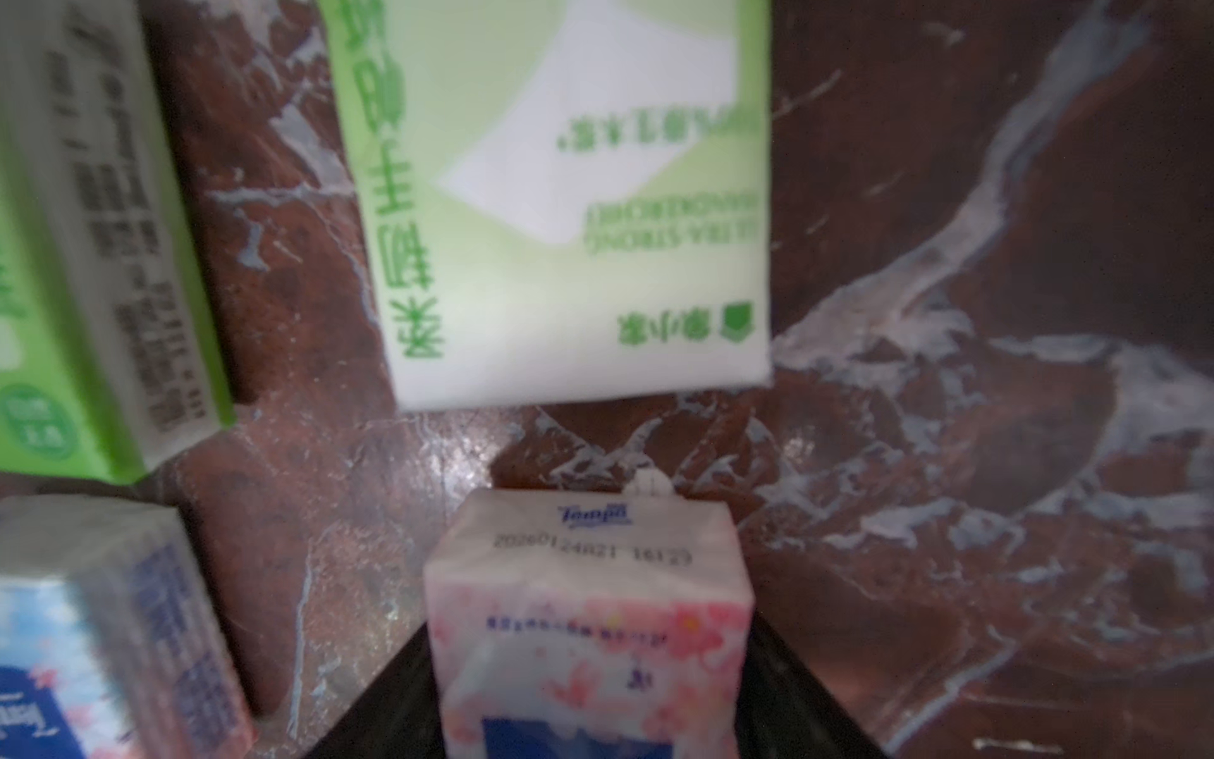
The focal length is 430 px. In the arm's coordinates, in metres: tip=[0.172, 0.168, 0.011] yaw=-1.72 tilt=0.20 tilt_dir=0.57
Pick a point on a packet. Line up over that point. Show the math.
Packet: at (591, 624)
Going straight down, the gripper lands at: (595, 624)
Error right in the picture ≈ 0.003 m
Error up in the picture ≈ 0.024 m
Picture right, in the arm's axes = (cos(yaw), sin(yaw)) = (cos(-1.72), sin(-1.72)) = (-0.149, -0.989)
Picture up, in the arm's axes = (-sin(yaw), cos(yaw)) = (0.989, -0.149)
Move = error right · picture right + error up · picture up = 0.003 · (-0.149, -0.989) + 0.024 · (0.989, -0.149) = (0.023, -0.007) m
New position = tip + move = (0.172, 0.168) + (0.023, -0.007) = (0.195, 0.161) m
Distance to move = √(0.023² + (-0.007)²) = 0.024 m
Lined up to begin with (within 0.02 m)? 0.024 ≥ 0.02, so no
